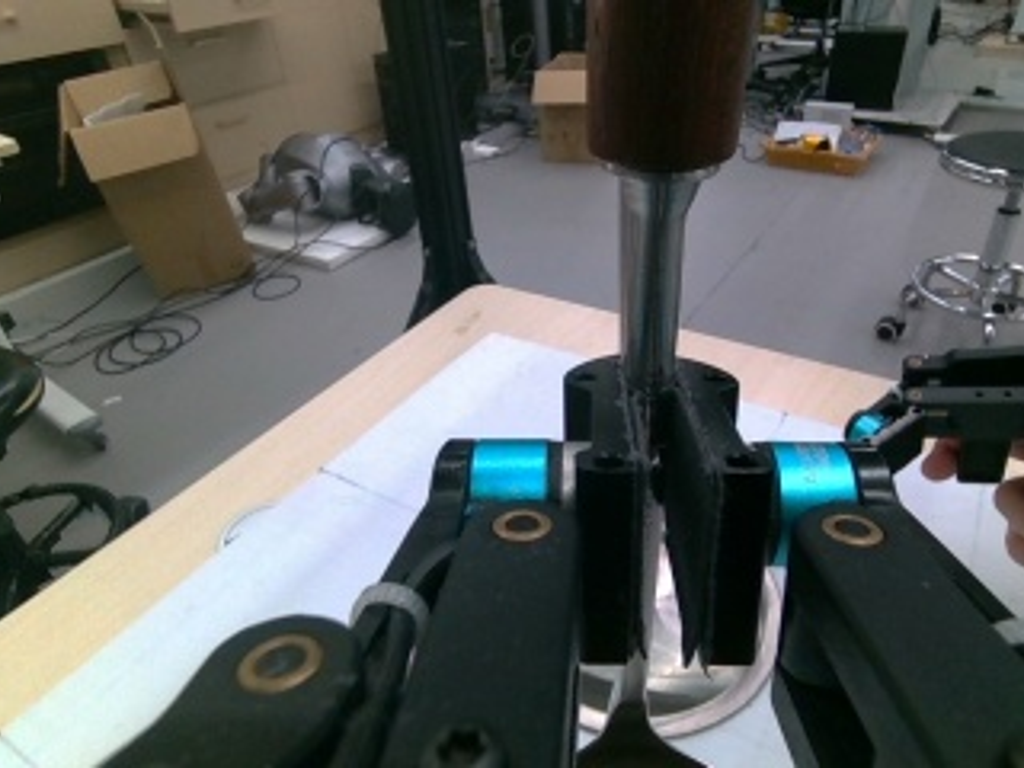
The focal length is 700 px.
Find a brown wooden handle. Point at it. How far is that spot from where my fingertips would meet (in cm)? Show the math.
Where the fingertips would meet: at (635, 429), depth ~ 11.4 cm
Brown wooden handle: at (667, 46), depth ~ 7.8 cm
Ahead = object depth - fingertip depth = 7.8 - 11.4 = -3.6 cm
Right of the fingertips ~ 0.1 cm
Down from the fingertips ~ -4.5 cm
Distance = sqrt(ahead**2 + right**2 + down**2) = sqrt((-3.6)**2 + 0.1**2 + (-4.5)**2) = 5.8 cm
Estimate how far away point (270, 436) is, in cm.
51.8
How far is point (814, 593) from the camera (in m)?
0.066
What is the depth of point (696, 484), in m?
0.084
